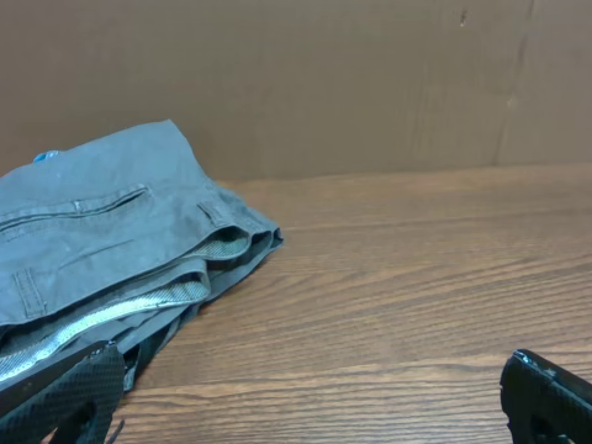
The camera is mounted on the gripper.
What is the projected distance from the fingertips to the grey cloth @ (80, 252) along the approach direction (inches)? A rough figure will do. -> 8 inches.
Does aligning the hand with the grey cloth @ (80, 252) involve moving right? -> No.
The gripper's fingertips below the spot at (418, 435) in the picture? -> No.
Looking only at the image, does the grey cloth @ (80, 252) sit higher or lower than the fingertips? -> Higher.
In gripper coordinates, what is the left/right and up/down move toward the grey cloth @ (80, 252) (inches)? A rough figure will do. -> 8 inches to the left / 4 inches down.
